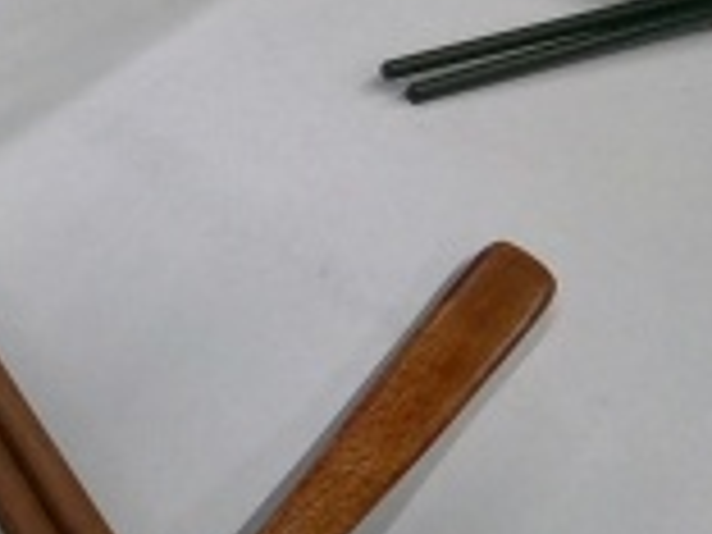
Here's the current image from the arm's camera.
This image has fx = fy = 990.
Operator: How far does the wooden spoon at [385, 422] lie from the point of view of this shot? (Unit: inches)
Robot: It's 7 inches away.
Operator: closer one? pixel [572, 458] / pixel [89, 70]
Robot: Pixel [572, 458], I think.
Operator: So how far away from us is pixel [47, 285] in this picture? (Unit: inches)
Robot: 7 inches.
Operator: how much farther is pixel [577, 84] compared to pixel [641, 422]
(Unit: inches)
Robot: Just about 2 inches.
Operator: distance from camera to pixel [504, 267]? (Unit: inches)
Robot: That's 8 inches.
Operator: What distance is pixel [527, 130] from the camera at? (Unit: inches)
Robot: The depth is 9 inches.
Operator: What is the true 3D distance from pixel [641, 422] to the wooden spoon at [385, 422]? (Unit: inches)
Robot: Close to 2 inches.
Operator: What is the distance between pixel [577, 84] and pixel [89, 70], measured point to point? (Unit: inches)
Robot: Roughly 5 inches in a straight line.
